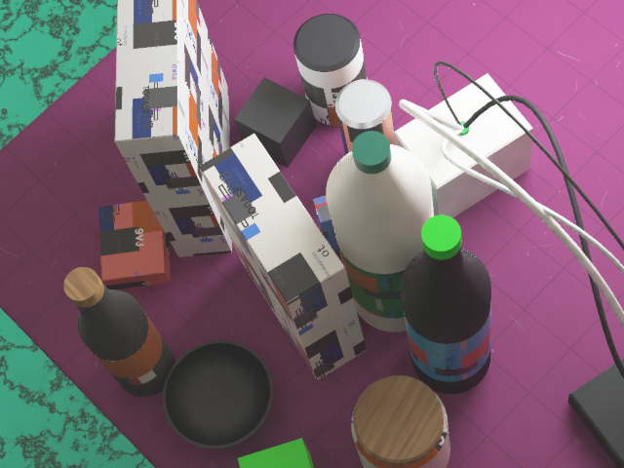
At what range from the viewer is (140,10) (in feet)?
3.871

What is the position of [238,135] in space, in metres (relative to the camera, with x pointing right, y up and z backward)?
(-0.078, 0.105, -1.416)

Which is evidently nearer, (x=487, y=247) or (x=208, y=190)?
(x=208, y=190)

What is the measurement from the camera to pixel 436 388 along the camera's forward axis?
127.1 centimetres

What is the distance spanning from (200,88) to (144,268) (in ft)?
0.652

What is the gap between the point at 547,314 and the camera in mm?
1297

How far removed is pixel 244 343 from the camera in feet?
4.338

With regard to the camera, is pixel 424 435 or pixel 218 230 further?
pixel 218 230

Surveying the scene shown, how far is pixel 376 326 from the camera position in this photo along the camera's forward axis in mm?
1305

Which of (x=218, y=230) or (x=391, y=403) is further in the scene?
(x=218, y=230)

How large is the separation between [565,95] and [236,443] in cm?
49.5

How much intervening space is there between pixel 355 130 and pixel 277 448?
0.305 meters

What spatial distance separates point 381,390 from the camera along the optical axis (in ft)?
3.828

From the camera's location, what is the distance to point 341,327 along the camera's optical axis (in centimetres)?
121.5

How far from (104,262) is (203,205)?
150 millimetres

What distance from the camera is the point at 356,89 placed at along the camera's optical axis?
1267 millimetres

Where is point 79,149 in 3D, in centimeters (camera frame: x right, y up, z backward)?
(-24.9, 9.0, -143.2)
